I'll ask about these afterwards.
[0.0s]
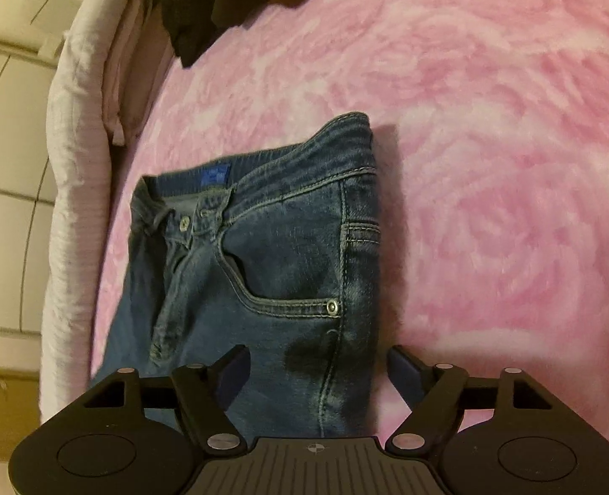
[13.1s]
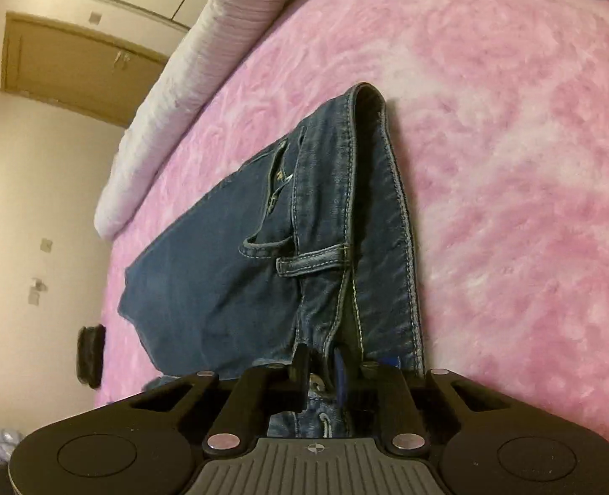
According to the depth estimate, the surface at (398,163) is 16.5 centimeters from the camera.
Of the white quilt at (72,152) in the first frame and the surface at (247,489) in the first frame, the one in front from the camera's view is the surface at (247,489) in the first frame.
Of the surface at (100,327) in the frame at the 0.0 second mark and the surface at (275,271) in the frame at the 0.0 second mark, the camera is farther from the surface at (100,327) in the frame at the 0.0 second mark.
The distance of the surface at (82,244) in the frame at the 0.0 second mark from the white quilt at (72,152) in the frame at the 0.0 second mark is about 19.9 centimeters.
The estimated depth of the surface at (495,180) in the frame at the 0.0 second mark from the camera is 12.8 centimeters.
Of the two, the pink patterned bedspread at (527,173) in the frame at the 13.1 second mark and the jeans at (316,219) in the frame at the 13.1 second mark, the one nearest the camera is the pink patterned bedspread.
